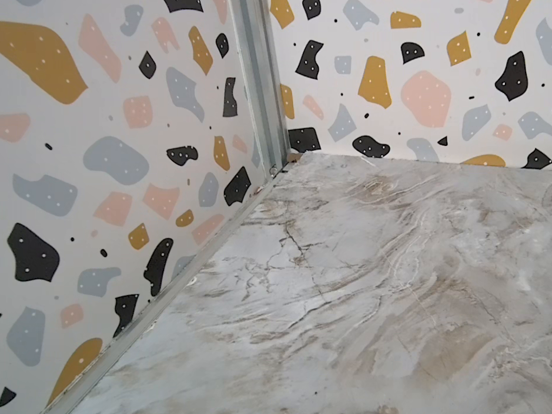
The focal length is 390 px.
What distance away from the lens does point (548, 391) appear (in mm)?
190

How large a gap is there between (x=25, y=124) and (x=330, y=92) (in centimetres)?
32.2

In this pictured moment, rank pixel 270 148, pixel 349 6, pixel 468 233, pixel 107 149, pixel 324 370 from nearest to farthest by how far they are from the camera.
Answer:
1. pixel 324 370
2. pixel 468 233
3. pixel 107 149
4. pixel 349 6
5. pixel 270 148

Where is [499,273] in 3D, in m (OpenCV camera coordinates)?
(0.173, 0.047, 0.276)

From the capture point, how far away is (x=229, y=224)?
43.2 centimetres

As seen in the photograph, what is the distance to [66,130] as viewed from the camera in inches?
13.35

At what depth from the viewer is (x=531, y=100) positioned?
407mm

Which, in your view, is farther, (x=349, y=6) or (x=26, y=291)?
(x=349, y=6)

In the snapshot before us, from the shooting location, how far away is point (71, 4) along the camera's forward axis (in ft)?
1.12

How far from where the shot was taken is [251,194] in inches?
21.91

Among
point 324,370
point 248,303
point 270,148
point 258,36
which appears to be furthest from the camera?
point 270,148

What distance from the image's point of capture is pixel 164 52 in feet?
1.37

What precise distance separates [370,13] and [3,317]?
423 millimetres

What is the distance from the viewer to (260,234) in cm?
38.5

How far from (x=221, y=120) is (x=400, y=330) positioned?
326 millimetres

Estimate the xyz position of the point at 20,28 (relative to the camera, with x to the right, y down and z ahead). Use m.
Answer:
(-0.163, -0.106, 0.313)

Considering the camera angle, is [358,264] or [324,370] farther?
[358,264]

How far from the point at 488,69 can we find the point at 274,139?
26.9cm

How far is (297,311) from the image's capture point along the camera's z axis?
0.938 feet

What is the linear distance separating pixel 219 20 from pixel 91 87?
18.1cm

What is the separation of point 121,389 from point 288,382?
0.357ft

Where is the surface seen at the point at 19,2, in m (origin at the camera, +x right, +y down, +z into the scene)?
(-0.162, -0.121, 0.313)

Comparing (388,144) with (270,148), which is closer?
(388,144)
